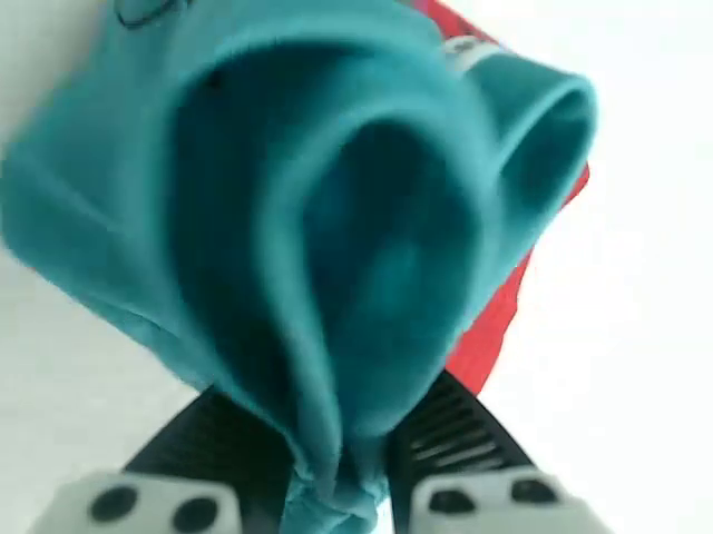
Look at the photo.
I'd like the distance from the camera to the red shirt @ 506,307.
0.227 m.
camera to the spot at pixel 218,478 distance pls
0.082 m.
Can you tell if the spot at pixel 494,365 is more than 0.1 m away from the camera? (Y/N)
Y.
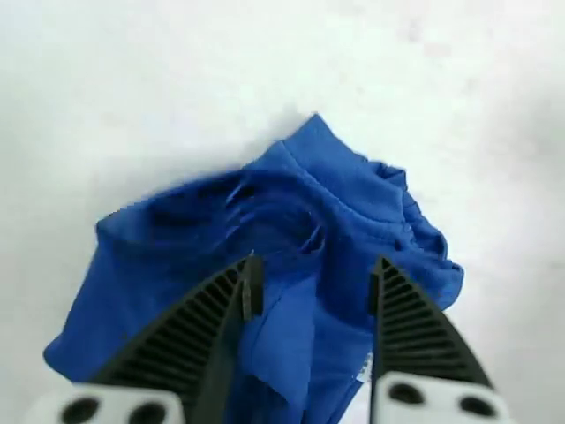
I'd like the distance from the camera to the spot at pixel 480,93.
0.169 m.
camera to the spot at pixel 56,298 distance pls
0.207 m.
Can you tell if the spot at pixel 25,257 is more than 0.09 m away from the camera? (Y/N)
Y.
